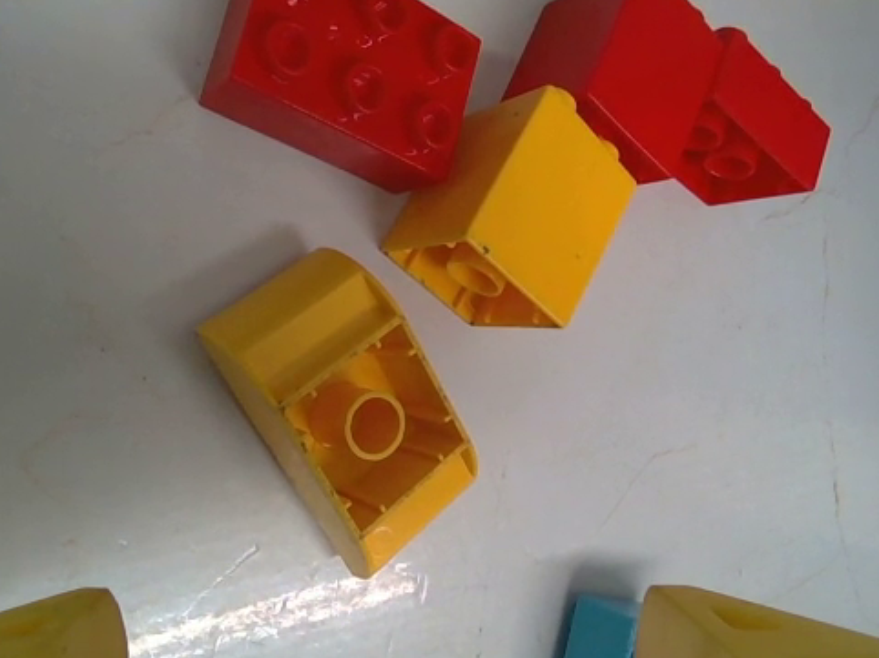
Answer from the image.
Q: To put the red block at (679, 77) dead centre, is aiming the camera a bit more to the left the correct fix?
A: no
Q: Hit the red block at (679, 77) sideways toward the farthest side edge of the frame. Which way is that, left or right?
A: left
